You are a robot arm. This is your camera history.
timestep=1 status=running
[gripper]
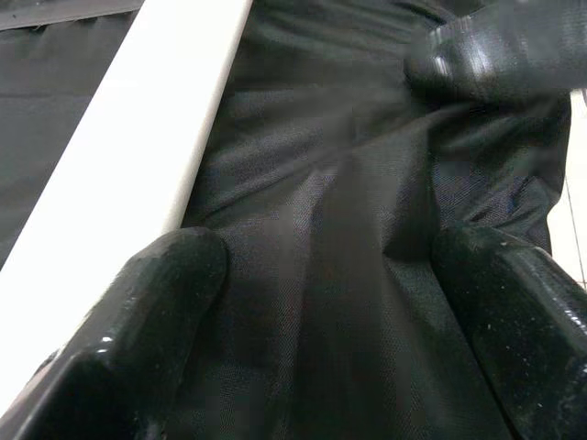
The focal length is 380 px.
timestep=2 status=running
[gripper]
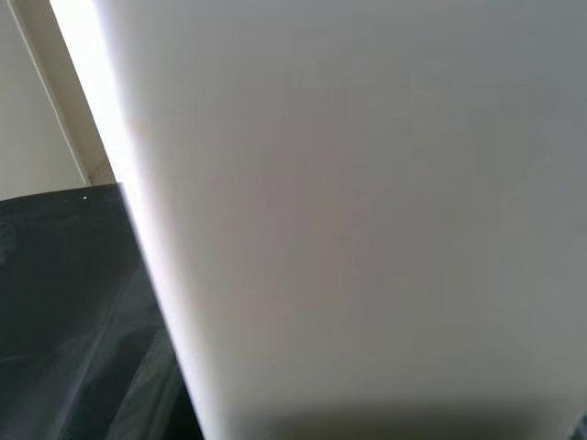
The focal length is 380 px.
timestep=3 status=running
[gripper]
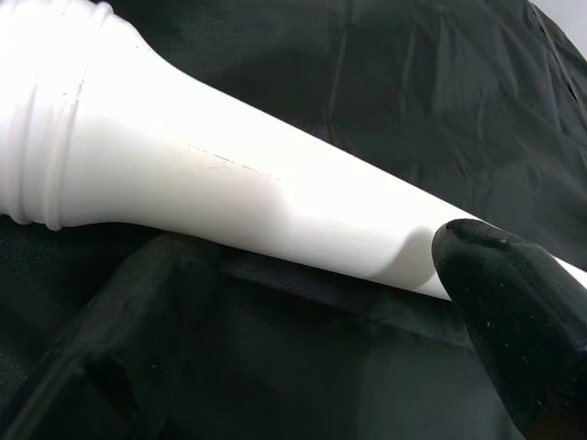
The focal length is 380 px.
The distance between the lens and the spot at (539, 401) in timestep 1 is 6 cm.
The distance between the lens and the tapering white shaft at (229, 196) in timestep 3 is 8 cm.
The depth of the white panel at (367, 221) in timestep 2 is 3 cm.
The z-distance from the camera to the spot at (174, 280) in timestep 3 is 7 cm.
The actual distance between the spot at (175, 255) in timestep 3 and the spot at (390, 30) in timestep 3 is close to 18 cm.
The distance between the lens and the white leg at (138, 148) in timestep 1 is 11 cm.
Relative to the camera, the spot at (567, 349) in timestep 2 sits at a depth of 4 cm.
